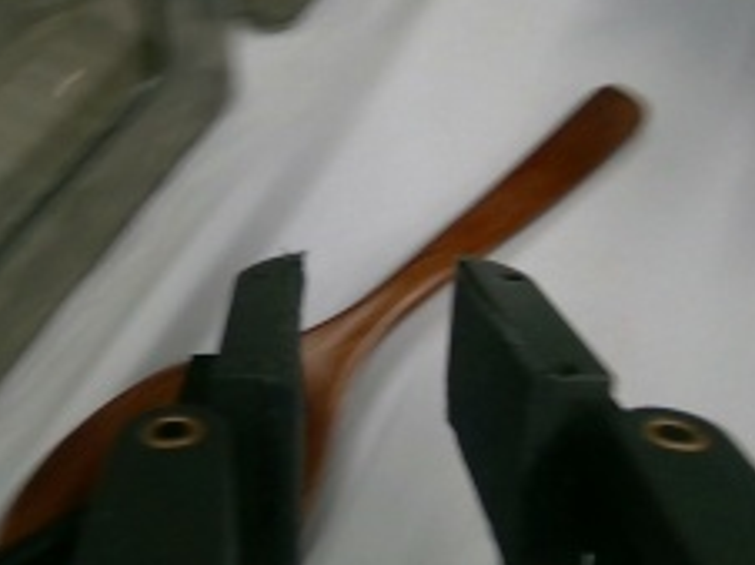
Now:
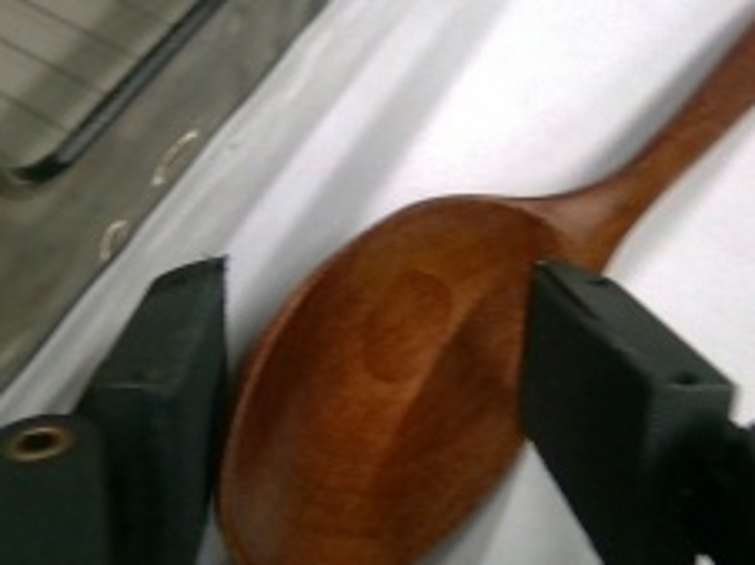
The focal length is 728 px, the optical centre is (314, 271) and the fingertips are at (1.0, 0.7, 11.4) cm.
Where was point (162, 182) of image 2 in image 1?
[21, 344]
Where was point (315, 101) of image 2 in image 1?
[162, 257]
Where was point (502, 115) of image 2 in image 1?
[320, 252]
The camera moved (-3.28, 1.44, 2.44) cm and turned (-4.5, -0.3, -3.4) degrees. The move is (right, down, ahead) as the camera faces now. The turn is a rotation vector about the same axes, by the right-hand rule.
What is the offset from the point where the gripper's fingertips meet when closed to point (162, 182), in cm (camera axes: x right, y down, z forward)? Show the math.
Same point in image 1: (21, 344)
Lens distortion: small
Without the rotation = (21, 344) rotated by (4.5, 0.3, 3.4) degrees = (24, 269)
Parallax in x = 24 - 162 = -138 px
Pixels from centre = 24 - 314 = -290 px
Depth = (focal length * move right - pixels from centre * move ahead) / parallax = (728 * (-3.28) - (-290) * 2.44) / (-138) = (-2387.84 - (-707.6)) / (-138) = -1680.24 / (-138) = 12.2 cm
Right of the camera = (x - centre x) * depth / focal length = (162 - 314) * 12.2 / 728 = -2.5 cm
Down from the camera = (y - centre y) * depth / focal length = (182 - 271) * 12.2 / 728 = -1.5 cm
Offset = (right, down, depth) - fingertips = (-2.5, -1.5, 12.2) - (1.0, 0.7, 11.4) = (-3.5, -2.2, 0.8) cm
Would closing now pinch that exact spot? no
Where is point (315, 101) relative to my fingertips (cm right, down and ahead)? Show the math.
Same point in image 1: (162, 257)
Lens distortion: small
Without the rotation = (162, 257) rotated by (4.5, 0.3, 3.4) degrees = (168, 191)
Parallax in x = 168 - 315 = -147 px
Pixels from centre = 168 - 314 = -146 px
Depth = (focal length * move right - pixels from centre * move ahead) / parallax = (728 * (-3.28) - (-146) * 2.44) / (-147) = (-2387.84 - (-356.24)) / (-147) = -2031.6 / (-147) = 13.8 cm
Right of the camera = (x - centre x) * depth / focal length = (315 - 314) * 13.8 / 728 = 0.0 cm
Down from the camera = (y - centre y) * depth / focal length = (101 - 271) * 13.8 / 728 = -3.2 cm
Offset = (right, down, depth) - fingertips = (0.0, -3.2, 13.8) - (1.0, 0.7, 11.4) = (-1.0, -3.9, 2.4) cm
Would closing now pinch that exact spot? no
